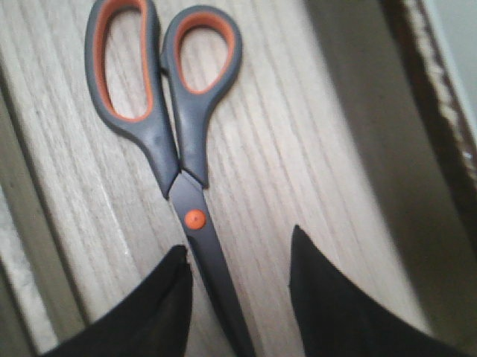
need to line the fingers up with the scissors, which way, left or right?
left
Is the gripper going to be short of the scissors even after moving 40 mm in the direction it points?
Yep
